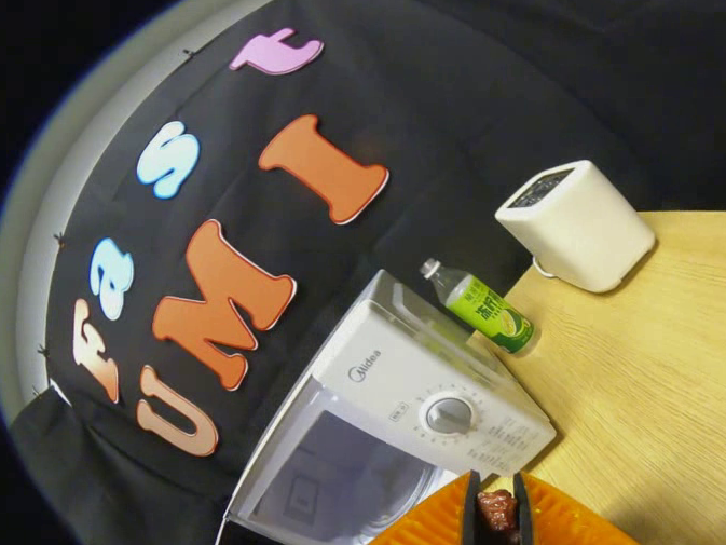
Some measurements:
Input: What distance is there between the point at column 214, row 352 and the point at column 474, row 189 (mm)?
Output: 784mm
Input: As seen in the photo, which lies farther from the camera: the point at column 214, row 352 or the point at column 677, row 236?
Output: the point at column 214, row 352
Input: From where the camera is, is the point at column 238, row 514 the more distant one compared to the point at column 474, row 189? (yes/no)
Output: no
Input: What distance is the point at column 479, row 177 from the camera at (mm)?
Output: 738mm
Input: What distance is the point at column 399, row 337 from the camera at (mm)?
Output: 280mm
